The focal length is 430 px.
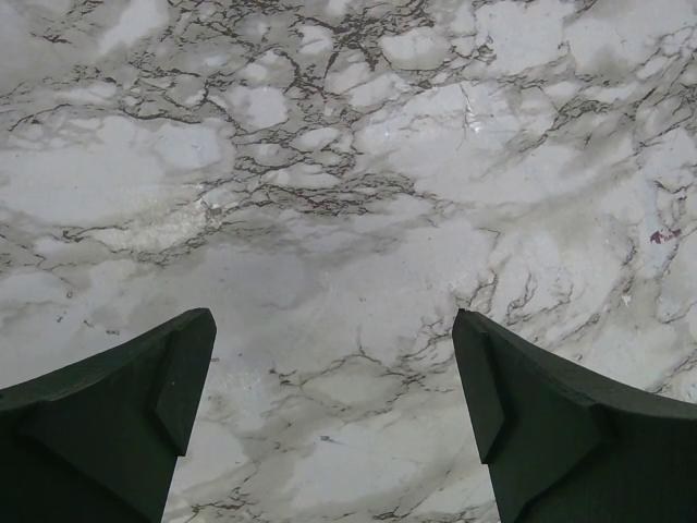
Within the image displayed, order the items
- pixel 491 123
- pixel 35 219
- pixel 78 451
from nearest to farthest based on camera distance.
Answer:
pixel 78 451 < pixel 35 219 < pixel 491 123

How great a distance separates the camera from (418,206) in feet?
0.820

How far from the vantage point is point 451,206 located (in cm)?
25.4

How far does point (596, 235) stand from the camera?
0.277 m

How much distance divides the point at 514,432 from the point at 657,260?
0.258 metres

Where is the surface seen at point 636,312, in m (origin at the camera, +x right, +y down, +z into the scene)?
(0.196, 0.031, 0.291)

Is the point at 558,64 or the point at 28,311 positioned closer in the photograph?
the point at 28,311

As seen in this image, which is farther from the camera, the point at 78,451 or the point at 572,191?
the point at 572,191

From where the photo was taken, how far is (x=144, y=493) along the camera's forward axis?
0.102 m

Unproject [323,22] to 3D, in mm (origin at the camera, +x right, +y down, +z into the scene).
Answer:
(-15, -131, 227)

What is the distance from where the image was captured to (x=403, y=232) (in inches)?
9.85

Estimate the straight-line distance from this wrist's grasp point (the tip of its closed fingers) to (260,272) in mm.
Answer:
99

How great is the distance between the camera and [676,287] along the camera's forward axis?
0.968 ft

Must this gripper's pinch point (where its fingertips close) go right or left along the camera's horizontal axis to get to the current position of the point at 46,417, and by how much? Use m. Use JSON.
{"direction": "left", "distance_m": 0.044}

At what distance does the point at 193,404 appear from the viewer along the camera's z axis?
13.4 cm

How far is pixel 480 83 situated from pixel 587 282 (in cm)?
14.6

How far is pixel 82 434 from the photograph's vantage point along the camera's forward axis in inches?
3.13

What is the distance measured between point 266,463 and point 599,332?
23.3 centimetres

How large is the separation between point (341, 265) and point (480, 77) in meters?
0.136

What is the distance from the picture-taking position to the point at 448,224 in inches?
10.04

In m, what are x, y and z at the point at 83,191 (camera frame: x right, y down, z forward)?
(-0.136, -0.038, 0.214)

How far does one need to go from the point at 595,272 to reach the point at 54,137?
323 mm

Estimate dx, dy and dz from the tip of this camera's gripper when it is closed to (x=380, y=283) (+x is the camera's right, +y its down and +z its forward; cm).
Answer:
(2.3, -0.9, 10.2)

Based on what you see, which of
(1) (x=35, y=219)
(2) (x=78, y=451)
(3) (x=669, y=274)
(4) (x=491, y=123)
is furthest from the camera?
(3) (x=669, y=274)

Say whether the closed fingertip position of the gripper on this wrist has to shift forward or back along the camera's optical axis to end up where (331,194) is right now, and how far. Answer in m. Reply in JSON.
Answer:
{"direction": "forward", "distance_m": 0.090}

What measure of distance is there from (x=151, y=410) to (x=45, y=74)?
0.189m

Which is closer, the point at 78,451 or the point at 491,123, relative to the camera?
the point at 78,451
